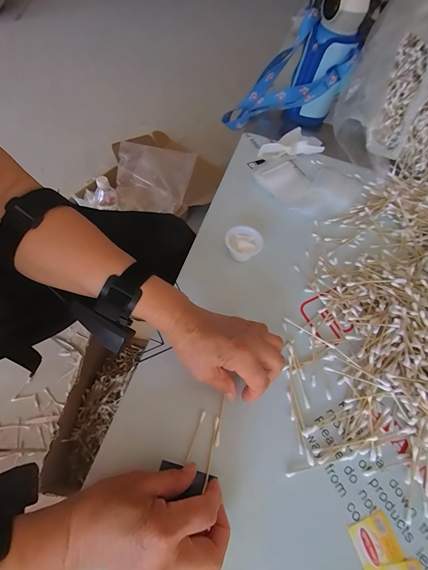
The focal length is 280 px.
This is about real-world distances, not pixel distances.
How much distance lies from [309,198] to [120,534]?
1.587ft

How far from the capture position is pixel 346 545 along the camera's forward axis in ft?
0.898

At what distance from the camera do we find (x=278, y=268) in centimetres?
42.6

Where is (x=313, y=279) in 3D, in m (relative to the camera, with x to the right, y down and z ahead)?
(0.146, -0.008, 0.413)

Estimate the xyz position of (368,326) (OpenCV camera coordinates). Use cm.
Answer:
(20.1, 5.3, 36.6)

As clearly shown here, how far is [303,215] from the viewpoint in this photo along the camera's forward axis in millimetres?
467

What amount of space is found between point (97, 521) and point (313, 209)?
472mm

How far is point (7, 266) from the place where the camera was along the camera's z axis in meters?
0.291

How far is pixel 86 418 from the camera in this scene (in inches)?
24.72

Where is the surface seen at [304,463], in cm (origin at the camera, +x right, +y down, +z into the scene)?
(9.6, 18.9, 29.9)

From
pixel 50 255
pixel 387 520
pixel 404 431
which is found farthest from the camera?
pixel 404 431

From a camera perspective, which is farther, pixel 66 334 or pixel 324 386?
pixel 66 334

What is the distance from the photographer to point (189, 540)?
0.228m

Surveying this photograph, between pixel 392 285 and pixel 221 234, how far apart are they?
0.845 feet

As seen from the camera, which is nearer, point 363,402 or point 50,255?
point 50,255

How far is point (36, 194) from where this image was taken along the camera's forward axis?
10.08 inches

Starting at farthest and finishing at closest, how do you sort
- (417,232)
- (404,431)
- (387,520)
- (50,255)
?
(417,232) > (404,431) > (387,520) > (50,255)

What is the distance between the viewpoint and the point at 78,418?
24.73 inches

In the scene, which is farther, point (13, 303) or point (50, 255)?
point (13, 303)

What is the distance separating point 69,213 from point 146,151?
0.823 meters

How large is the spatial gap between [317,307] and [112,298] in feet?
0.887

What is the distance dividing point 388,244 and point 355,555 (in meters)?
0.406

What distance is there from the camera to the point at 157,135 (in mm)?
1147
